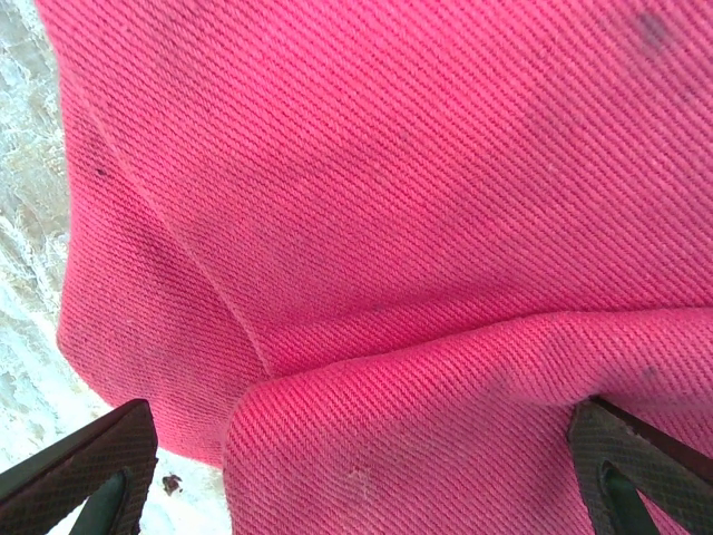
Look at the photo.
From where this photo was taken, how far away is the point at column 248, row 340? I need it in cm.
Maybe 10.5 cm.
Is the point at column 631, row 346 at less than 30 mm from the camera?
No.
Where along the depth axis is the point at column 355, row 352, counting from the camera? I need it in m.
It's 0.099 m away.
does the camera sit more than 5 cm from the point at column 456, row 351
Yes.
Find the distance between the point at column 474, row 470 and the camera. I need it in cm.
Somewhere near 9.5 cm.
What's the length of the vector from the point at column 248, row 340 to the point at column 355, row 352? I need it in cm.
Around 2.7 cm, point to point.
